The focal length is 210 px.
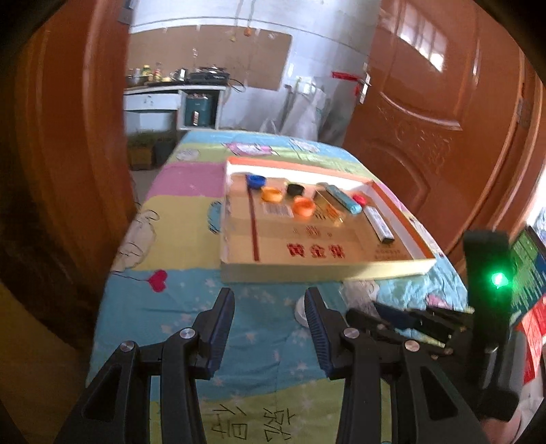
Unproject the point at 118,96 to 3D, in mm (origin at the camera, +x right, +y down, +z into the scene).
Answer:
(-159, -148, 135)

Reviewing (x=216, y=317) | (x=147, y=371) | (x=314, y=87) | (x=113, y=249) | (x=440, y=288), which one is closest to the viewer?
(x=147, y=371)

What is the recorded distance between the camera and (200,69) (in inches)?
46.44

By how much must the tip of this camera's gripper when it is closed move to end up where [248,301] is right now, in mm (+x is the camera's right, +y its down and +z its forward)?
(-21, 22, 55)

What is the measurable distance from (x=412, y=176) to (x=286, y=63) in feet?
5.775

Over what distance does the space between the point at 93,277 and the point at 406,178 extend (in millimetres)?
923

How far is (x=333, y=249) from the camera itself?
10.13 inches

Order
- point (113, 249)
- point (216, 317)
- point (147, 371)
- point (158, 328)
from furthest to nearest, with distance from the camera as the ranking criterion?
1. point (113, 249)
2. point (158, 328)
3. point (216, 317)
4. point (147, 371)

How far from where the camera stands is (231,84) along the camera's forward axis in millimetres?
1555

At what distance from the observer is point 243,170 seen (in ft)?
1.148

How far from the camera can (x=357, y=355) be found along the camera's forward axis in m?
0.063

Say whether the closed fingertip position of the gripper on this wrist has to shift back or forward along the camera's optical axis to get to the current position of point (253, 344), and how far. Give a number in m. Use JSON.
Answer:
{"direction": "forward", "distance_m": 0.026}

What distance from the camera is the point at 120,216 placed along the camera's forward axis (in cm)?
19.8

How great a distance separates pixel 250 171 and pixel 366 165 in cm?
78.4

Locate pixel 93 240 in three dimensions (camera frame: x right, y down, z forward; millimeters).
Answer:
(-174, 2, 150)

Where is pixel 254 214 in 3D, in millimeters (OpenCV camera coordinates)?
(-22, -30, 266)

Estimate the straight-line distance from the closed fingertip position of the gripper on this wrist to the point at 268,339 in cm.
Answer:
6.0

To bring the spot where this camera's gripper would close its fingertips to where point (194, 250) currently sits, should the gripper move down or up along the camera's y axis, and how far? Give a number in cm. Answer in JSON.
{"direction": "up", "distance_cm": 2.2}

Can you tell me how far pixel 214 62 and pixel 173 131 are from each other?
0.796 m

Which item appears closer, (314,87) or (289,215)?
(289,215)

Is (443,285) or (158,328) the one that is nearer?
(158,328)

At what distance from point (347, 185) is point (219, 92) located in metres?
1.470

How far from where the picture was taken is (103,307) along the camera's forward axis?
0.140 m

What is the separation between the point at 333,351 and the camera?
2.77 inches

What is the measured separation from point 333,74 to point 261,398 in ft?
6.584

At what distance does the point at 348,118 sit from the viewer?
136.6cm

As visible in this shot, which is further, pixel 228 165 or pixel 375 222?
pixel 228 165
